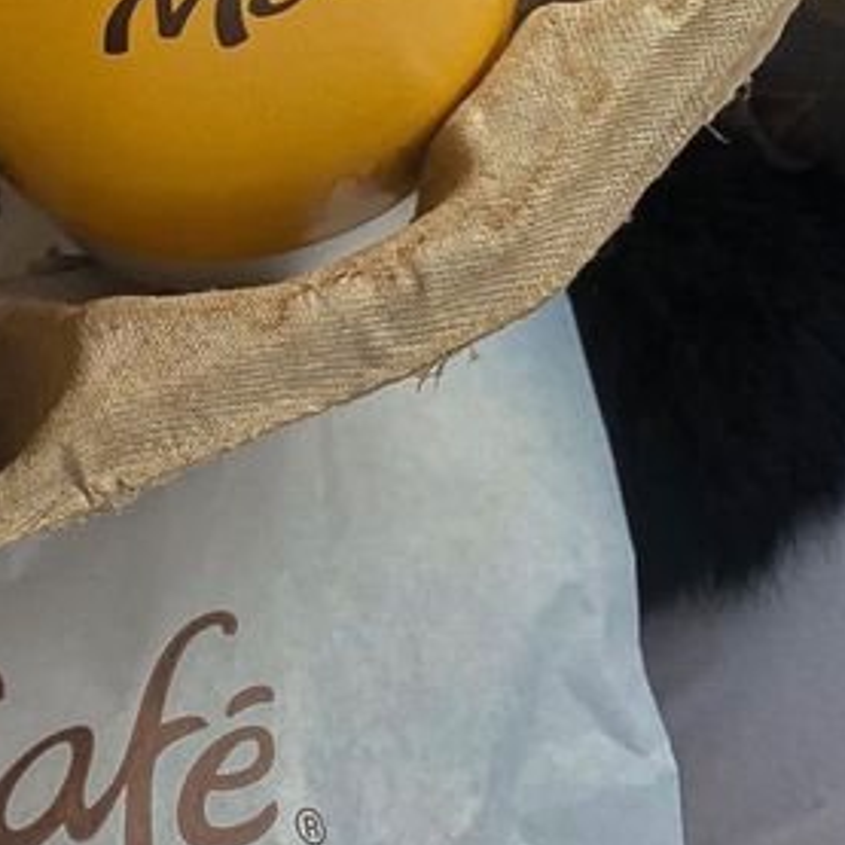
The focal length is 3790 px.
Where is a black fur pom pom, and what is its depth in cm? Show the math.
Position in the image: (739, 358)
Endpoints: (703, 590), (770, 163)
Size in the image = sqrt((770 - 703)^2 + (590 - 163)^2) = 432 px
True size: about 5.3 cm
Distance = focal length * true size / size in the image = 3790 * 5.3 / 432 = 46.5 cm
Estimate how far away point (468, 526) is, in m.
0.406
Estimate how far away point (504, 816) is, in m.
0.392
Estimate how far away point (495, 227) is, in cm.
37.1
